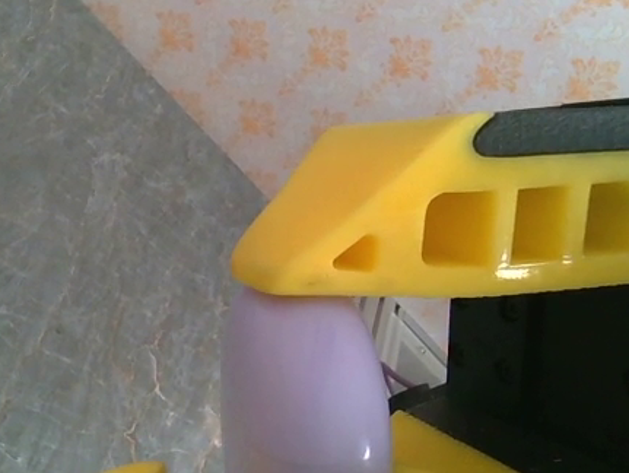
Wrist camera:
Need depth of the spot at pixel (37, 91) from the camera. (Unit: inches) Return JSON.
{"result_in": 20.3}
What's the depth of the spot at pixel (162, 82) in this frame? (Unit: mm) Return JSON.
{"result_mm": 733}
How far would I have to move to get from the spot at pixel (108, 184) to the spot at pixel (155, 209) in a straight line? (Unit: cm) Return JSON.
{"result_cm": 5.1}
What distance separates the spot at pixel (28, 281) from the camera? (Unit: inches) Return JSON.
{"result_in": 15.8}
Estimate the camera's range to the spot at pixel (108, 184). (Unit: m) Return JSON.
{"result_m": 0.519}
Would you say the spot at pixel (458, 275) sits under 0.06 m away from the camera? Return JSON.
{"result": false}
